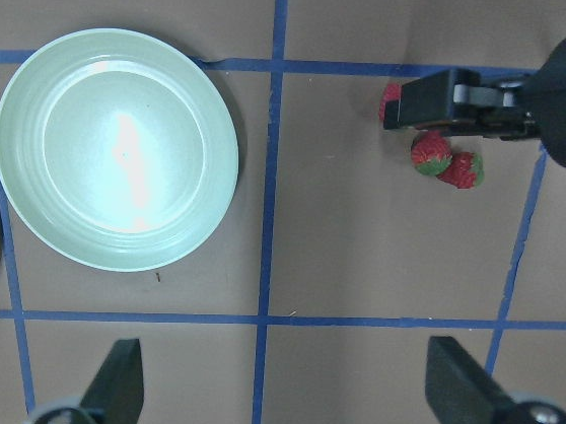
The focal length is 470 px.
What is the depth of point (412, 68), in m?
0.389
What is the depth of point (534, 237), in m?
0.445
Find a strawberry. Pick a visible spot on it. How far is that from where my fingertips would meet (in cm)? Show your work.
Where the fingertips would meet: pixel (283, 347), depth ≈ 15.9 cm
Strawberry: pixel (429, 151), depth ≈ 38.7 cm
Ahead = object depth − fingertip depth = 38.7 − 15.9 = 22.8 cm
Right of the fingertips ≈ 13.5 cm
Down from the fingertips ≈ -10.4 cm
Total distance = √(ahead² + right² + down²) = √(22.8² + 13.5² + (-10.4)²) = 28.5 cm
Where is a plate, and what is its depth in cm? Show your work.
Location: (116, 151)
Edges: (116, 29), (116, 270)
Size in the image = 270 − 29 = 241 px
Real size ≈ 19.6 cm
Depth = focal length × real size ÷ size in the image = 470 × 19.6 ÷ 241 = 38.2 cm
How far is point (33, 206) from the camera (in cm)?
40.1
